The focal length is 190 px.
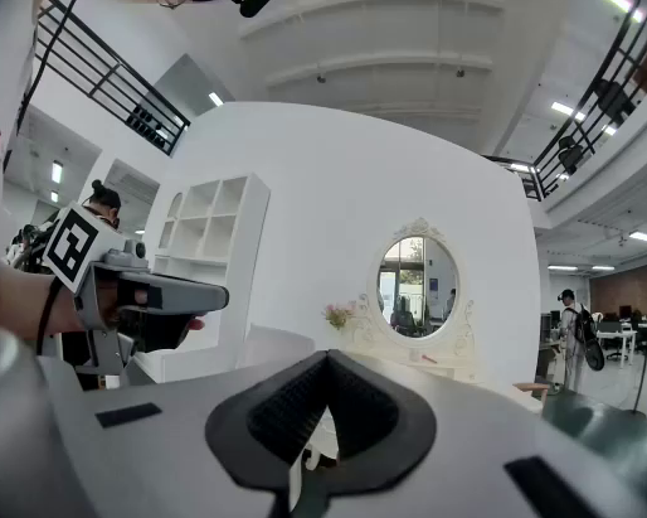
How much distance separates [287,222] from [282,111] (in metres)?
1.44

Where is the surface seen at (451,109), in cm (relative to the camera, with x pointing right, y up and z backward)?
(287.1, 339.6, -310.3)

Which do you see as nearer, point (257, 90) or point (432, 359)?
point (432, 359)

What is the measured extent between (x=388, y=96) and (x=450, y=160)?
3.75 m

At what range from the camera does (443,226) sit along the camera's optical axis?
100.0 cm

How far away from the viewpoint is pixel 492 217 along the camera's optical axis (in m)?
0.93

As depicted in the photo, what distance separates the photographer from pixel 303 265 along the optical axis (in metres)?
1.22

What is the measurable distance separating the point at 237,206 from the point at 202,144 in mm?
1673

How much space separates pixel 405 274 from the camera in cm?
103.8

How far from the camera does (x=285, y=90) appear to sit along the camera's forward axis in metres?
3.60

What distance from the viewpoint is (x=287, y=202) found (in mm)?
1393

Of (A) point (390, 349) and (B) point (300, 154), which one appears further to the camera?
(B) point (300, 154)

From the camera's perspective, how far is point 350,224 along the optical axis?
1.18 meters

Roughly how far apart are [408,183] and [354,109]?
405.2cm

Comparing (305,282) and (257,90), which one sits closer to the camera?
(305,282)

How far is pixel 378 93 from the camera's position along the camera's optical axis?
11.008ft

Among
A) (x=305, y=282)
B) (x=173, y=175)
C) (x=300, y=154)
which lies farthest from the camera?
(x=173, y=175)

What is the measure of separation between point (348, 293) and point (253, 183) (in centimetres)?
100.5

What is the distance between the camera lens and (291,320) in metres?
1.15

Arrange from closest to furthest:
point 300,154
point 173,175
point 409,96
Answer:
point 300,154, point 173,175, point 409,96

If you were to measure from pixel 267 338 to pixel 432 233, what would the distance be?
119.1 centimetres

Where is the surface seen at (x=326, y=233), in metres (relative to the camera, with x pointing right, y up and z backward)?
(0.020, 0.164, -1.224)

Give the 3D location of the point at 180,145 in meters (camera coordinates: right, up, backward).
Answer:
(-2.323, 1.826, -2.387)
